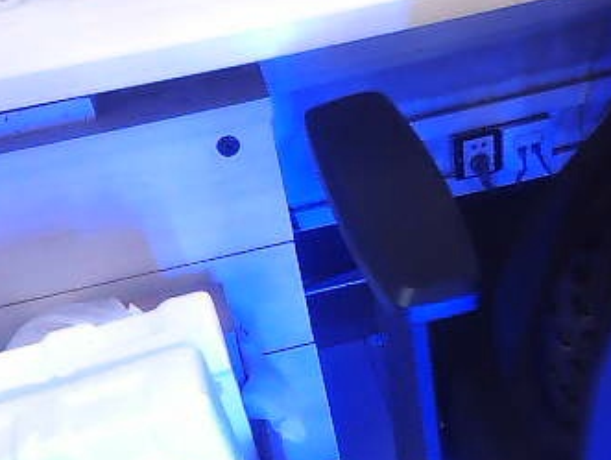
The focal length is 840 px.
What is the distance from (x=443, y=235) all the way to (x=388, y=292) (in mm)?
63

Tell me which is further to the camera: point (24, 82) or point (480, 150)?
point (480, 150)

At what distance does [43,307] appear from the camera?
950 millimetres

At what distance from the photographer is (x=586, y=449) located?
0.371 metres

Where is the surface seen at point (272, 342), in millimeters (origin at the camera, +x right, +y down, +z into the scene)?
(-42, 143, 1054)

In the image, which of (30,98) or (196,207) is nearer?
(30,98)

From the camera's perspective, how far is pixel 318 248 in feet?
4.843

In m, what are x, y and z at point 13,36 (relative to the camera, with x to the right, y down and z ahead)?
(-0.234, -0.155, 0.689)

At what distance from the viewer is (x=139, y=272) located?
3.129ft

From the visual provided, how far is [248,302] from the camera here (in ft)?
3.312

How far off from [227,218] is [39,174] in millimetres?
203

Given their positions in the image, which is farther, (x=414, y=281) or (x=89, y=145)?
(x=89, y=145)

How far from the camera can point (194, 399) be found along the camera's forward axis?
2.246 feet

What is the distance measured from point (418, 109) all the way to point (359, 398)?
1.757 feet

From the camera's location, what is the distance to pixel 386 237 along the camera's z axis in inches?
22.63

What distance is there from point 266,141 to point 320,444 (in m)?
0.509

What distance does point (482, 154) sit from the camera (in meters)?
1.610

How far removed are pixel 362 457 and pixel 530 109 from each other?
73.2 centimetres

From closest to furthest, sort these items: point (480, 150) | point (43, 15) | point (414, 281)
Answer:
point (414, 281)
point (43, 15)
point (480, 150)

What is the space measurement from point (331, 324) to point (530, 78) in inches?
22.49

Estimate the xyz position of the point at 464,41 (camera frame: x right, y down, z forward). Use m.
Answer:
(0.274, -0.324, 1.464)

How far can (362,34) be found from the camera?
0.658 meters

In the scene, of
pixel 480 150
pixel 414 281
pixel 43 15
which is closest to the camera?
pixel 414 281
